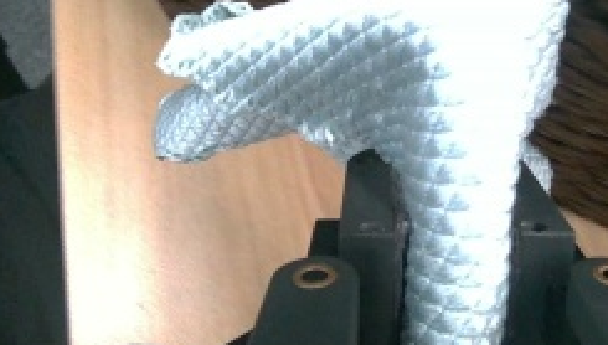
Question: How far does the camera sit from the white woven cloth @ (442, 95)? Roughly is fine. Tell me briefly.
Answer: Approximately 3 inches.

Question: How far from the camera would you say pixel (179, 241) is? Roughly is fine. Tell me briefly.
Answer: About 8 inches.

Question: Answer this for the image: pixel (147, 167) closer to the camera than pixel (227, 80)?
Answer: No

